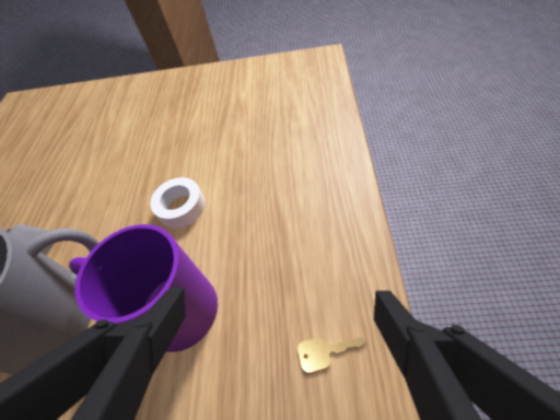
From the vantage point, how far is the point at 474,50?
174.4cm

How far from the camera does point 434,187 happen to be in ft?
4.220

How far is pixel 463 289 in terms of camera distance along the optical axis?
1051 millimetres

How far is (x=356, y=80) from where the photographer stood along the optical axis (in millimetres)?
1738

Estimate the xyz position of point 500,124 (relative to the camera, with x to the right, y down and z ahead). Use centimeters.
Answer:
(97.8, -38.1, 142.6)

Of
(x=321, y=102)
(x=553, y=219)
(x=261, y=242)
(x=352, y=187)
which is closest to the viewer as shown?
(x=261, y=242)

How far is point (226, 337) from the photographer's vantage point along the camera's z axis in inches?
10.31

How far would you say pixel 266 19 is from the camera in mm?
2260

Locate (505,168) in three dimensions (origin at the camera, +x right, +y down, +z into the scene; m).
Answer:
(0.907, -0.165, 1.290)

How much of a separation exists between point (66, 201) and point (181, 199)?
14.2 cm

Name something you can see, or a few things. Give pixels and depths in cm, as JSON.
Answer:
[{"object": "mug", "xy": [140, 278], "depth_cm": 26.9}, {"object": "key", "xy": [323, 352], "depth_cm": 24.3}]

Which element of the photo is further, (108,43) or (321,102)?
(108,43)

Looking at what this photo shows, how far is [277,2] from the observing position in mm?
2378

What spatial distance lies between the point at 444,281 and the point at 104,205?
106.0 centimetres

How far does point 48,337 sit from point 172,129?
27.0cm

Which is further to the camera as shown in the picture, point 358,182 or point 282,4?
point 282,4

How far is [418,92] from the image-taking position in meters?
1.617

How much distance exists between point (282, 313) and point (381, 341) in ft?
0.260
